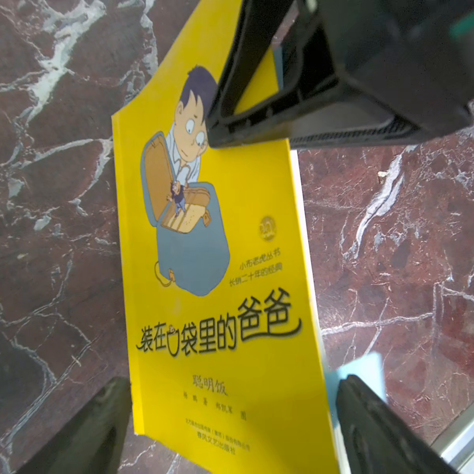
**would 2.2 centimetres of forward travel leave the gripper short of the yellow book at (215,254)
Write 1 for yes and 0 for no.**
1

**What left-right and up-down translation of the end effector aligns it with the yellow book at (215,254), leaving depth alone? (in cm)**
Shift 0.8 centimetres left and 2.5 centimetres up.

